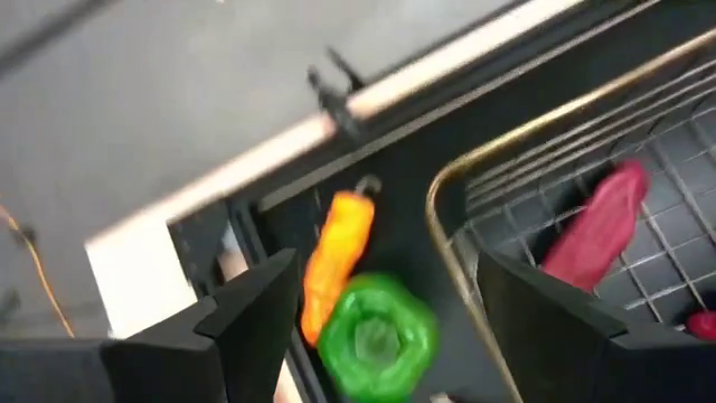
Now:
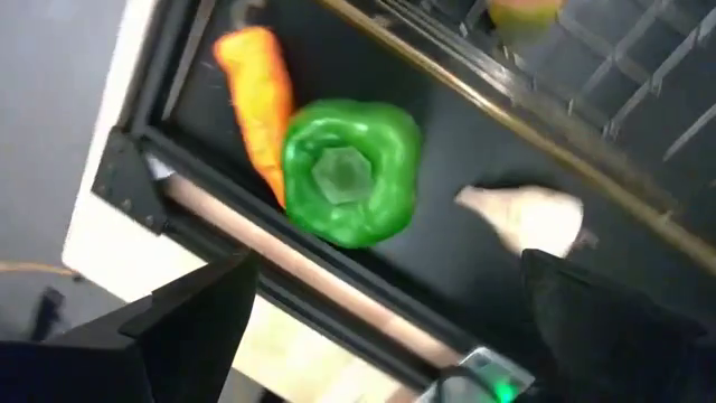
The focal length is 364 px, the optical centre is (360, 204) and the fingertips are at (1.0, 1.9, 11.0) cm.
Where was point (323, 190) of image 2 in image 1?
[356, 344]
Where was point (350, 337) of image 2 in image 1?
out of view
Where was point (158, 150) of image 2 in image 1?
[239, 226]
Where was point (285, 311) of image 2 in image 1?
out of view
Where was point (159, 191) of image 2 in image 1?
[215, 255]
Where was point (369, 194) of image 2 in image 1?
[386, 366]
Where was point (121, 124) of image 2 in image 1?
[227, 196]
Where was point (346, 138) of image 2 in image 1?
[392, 316]
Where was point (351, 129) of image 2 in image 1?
[400, 313]
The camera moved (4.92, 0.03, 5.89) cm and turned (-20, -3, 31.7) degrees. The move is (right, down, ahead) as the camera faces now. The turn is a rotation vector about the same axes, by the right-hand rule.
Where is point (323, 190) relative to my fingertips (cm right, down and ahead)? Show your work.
Match in image 1: (356, 344)
Lens distortion: small
With the camera's turn undone = (356, 344) rotated by (20, 3, -31.7) degrees = (411, 194)
Disparity in x = 411 - 323 = 88 px
Pixels from centre = 411 - 360 = 51 px
Depth = (focal length * move right - pixels from centre * move ahead) / disparity = (364 * 4.92 - 51 * 5.89) / 88 = (1790.88 - 300.39) / 88 = 1490.49 / 88 = 16.9 cm
Right of the camera = (x - centre x) * depth / focal length = (323 - 360) * 16.9 / 364 = -1.7 cm
Down from the camera = (y - centre y) * depth / focal length = (190 - 204) * 16.9 / 364 = -0.6 cm
From the fingertips = (right, down, depth) - fingertips = (-1.7, -0.6, 16.9) - (1.0, 1.9, 11.0) = (-2.7, -2.5, 5.9) cm
Between the fingers? no
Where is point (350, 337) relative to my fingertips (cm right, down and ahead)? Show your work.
Match in image 1: out of view, so can't triangulate
Depth: about 28.1 cm
Right of the camera = (x - centre x) * depth / focal length = (350 - 360) * 28.1 / 364 = -0.8 cm
Down from the camera = (y - centre y) * depth / focal length = (337 - 204) * 28.1 / 364 = 10.3 cm
From the fingertips = (right, down, depth) - fingertips = (-0.8, 10.3, 28.1) - (1.0, 1.9, 11.0) = (-1.8, 8.4, 17.1) cm
Between the fingers? no
